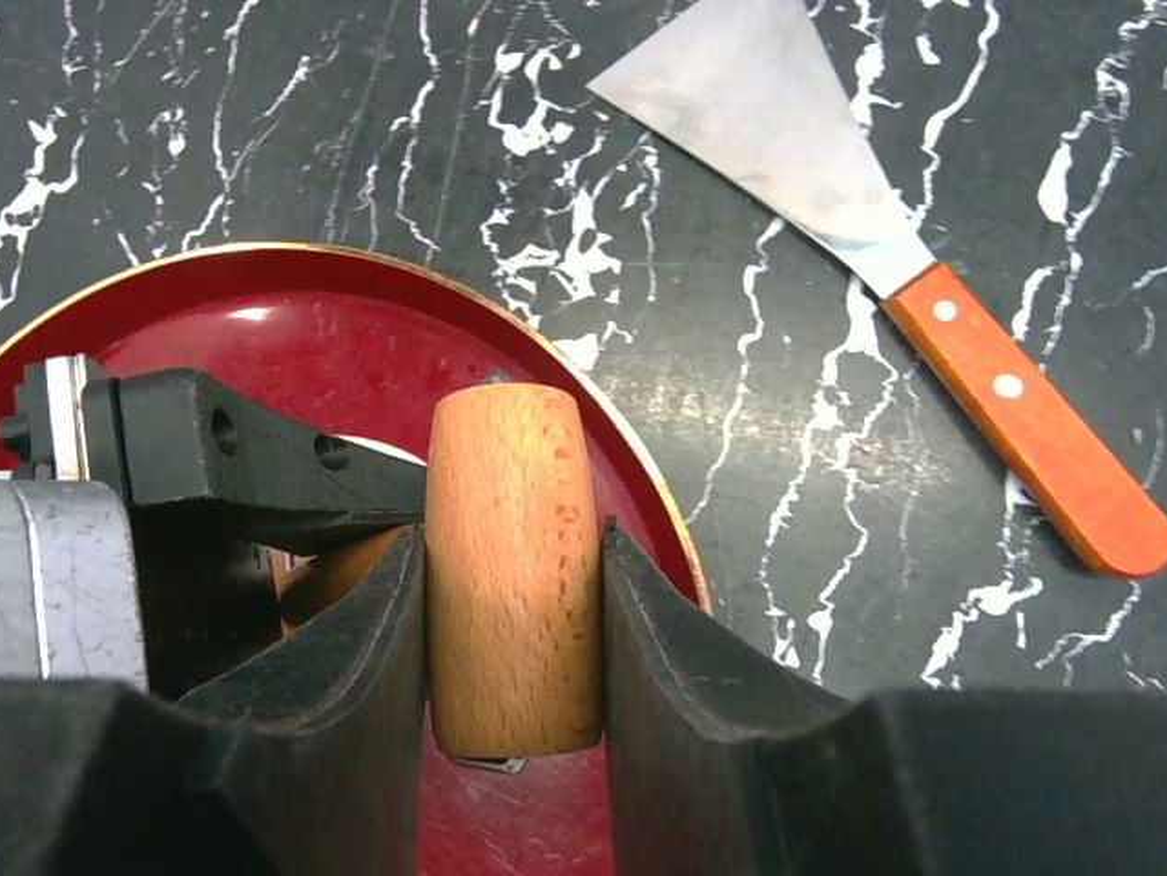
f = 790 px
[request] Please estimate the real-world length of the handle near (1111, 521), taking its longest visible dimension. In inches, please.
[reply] 4.5 inches.
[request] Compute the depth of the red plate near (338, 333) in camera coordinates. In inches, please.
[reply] 11.2 inches.
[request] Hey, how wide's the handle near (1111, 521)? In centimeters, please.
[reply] 2.5 centimeters.
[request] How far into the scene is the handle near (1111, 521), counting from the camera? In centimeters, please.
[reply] 24.0 centimeters.
